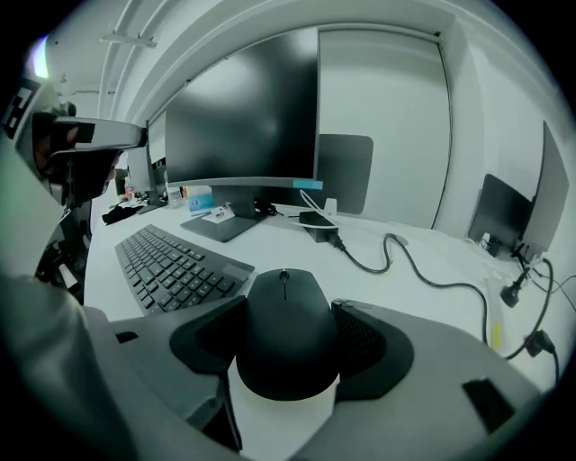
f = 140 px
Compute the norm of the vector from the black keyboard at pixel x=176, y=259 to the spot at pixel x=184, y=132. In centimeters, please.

About 35.3 cm, straight-line.

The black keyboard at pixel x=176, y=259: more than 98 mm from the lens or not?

Yes.

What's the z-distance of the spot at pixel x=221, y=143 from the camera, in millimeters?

The depth is 240 mm.

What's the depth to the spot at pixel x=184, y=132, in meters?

Depth: 0.274 m.

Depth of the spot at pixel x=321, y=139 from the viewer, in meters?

About 0.344 m.

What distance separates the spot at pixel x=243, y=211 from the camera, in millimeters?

Looks like 377 mm.

